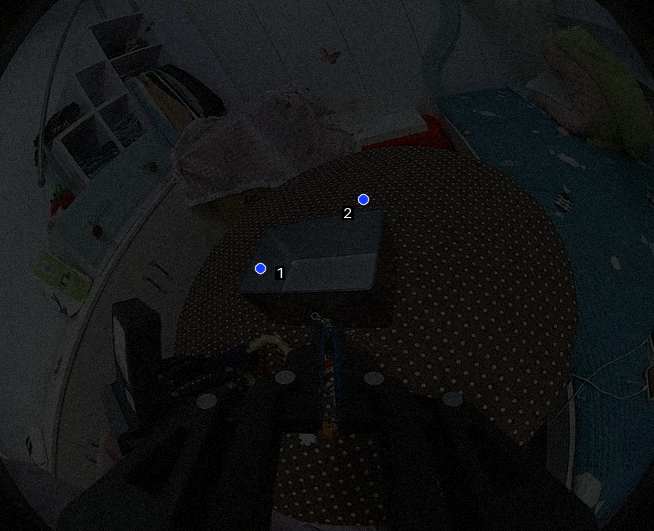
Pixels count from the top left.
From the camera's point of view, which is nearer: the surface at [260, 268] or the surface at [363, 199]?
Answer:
surface at [260, 268]
